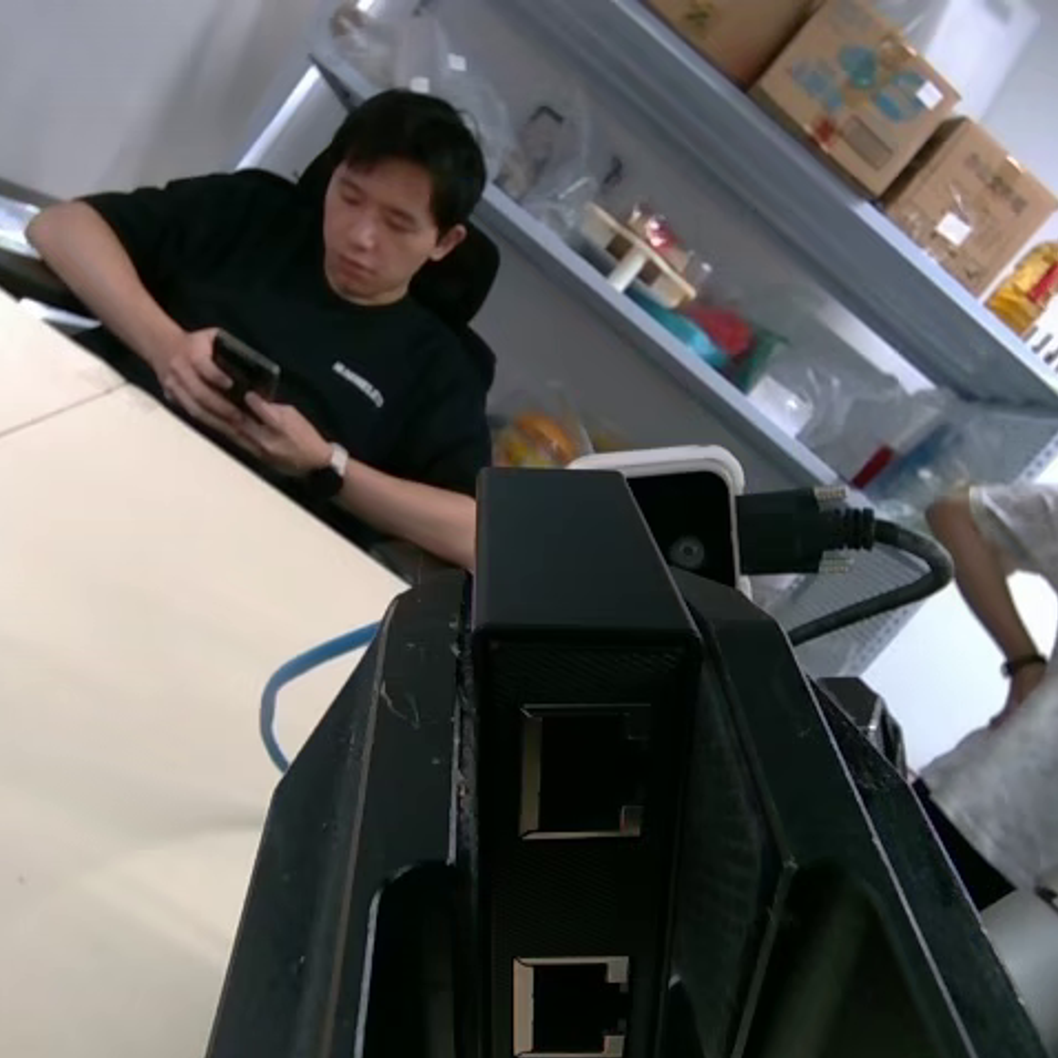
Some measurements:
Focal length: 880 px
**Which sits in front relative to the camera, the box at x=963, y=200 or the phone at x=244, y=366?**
The phone.

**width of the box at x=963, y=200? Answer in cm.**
24.4 centimetres.

